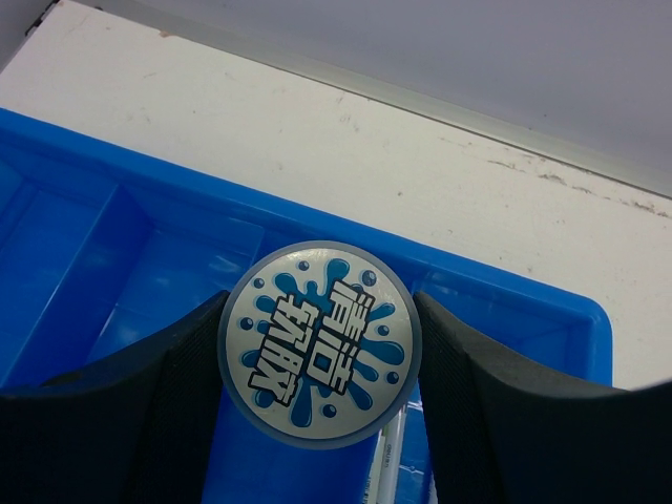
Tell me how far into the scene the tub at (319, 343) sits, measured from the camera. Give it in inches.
The depth is 4.6 in.
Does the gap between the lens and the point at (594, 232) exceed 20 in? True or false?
False.
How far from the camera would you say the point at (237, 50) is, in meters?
Depth: 0.342 m.
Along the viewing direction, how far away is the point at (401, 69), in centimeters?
Somewhere near 33.6 cm.
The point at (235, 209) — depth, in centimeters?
Roughly 19.7 cm.
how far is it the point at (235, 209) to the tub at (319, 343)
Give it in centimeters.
10.4 cm or so.
